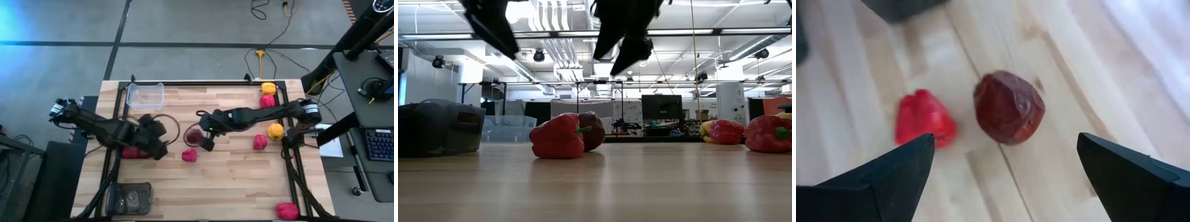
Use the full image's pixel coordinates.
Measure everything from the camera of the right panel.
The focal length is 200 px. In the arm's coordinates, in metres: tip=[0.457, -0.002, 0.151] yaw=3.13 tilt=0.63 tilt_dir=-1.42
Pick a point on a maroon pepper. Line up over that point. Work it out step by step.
Maroon pepper: at (1009, 106)
Going straight down, the gripper lands at: (1015, 157)
Gap right in the picture ≈ -0.004 m
Gap up in the picture ≈ 0.045 m
Picture right, in the arm's axes = (cos(yaw), sin(yaw)) = (cos(3.13), sin(3.13)) = (-1.000, 0.012)
Picture up, in the arm's axes = (-sin(yaw), cos(yaw)) = (-0.012, -1.000)
Move = gap right × picture right + gap up × picture up = -0.004 × (-1.000, 0.012) + 0.045 × (-0.012, -1.000) = (0.003, -0.045) m
New position = tip + move = (0.457, -0.002) + (0.003, -0.045) = (0.460, -0.047) m
Length of the move = √(0.003² + (-0.045)²) = 0.045 m
Lined up before the move (within 0.02 m)? 0.045 ≥ 0.02, so no
